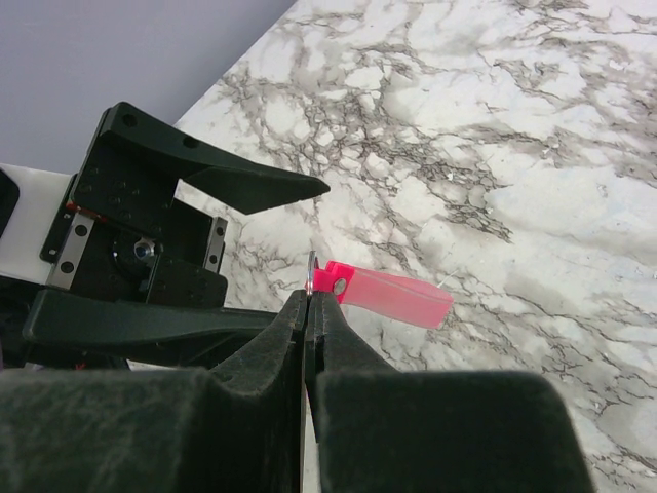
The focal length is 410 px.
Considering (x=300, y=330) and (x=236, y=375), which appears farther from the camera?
(x=300, y=330)

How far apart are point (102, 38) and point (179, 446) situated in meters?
0.72

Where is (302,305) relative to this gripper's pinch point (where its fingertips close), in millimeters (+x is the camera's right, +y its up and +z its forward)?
(-2, 1, -26)

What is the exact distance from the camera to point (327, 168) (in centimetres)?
47.2

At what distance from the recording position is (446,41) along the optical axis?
48.0cm

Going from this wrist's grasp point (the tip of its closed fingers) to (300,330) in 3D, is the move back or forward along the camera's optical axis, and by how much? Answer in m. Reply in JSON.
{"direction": "back", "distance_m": 0.047}

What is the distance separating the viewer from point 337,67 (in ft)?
1.80

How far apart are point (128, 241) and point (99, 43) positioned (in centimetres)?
52.3

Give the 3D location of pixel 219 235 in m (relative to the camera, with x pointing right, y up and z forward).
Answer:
(-0.074, 0.008, 0.268)

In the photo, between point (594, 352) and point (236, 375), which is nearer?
point (236, 375)

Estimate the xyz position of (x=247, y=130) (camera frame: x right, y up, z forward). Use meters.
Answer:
(-0.117, 0.167, 0.572)

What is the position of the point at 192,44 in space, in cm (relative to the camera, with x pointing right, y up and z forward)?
(-22.6, 33.3, 65.6)

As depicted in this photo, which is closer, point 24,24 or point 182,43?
point 24,24

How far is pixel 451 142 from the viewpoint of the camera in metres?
0.41

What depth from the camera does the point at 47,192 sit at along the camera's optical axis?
20.0cm

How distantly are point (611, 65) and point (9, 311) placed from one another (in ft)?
1.64

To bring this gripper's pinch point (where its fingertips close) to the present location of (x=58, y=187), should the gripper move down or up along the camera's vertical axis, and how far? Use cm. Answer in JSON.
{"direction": "up", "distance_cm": 4.9}

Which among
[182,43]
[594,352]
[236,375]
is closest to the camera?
[236,375]

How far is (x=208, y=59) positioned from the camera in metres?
0.68

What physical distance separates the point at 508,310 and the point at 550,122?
18.7 cm

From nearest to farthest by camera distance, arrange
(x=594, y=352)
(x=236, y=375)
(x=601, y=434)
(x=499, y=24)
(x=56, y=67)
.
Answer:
(x=236, y=375), (x=601, y=434), (x=594, y=352), (x=499, y=24), (x=56, y=67)

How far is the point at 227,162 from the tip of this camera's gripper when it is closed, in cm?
11.1

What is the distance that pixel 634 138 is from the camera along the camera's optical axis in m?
0.33

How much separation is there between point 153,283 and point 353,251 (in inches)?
8.78

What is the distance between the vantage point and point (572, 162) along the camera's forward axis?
0.35 meters

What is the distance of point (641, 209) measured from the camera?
30.9 cm

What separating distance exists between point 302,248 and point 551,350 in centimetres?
25.1
